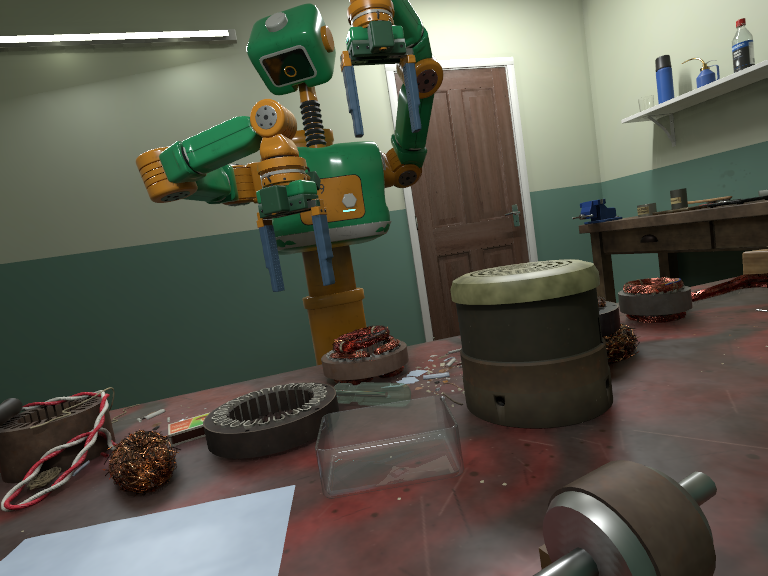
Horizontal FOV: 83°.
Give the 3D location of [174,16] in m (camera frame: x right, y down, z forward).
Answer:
(-1.152, -1.493, 2.390)

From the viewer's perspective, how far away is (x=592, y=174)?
312.4cm

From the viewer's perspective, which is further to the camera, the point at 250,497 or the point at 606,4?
the point at 606,4

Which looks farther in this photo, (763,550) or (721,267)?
(721,267)

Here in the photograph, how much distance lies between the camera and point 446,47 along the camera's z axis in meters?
2.796

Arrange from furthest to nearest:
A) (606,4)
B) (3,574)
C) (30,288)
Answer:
(606,4) > (30,288) > (3,574)

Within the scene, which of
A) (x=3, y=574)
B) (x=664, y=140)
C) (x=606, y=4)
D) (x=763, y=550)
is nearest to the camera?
(x=763, y=550)

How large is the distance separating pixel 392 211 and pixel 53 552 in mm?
2555

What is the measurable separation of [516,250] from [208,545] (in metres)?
2.930

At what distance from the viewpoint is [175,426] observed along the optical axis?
0.502 meters

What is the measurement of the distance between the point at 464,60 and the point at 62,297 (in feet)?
9.036

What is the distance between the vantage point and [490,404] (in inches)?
16.13

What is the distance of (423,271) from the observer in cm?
284.2

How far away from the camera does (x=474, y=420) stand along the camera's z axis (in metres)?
0.426

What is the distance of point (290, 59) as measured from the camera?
84.9cm

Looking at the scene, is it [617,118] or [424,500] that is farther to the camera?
[617,118]

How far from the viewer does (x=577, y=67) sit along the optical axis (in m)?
3.048

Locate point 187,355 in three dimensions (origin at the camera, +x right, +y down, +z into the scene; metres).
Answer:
(-1.128, 0.387, 2.495)

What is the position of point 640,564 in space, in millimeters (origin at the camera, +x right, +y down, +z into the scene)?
(92, 99, 156)

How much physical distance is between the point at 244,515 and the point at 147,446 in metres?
0.162

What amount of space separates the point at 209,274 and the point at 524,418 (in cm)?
240.4

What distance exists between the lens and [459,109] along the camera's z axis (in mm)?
2843

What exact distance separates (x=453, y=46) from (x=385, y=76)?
513 mm
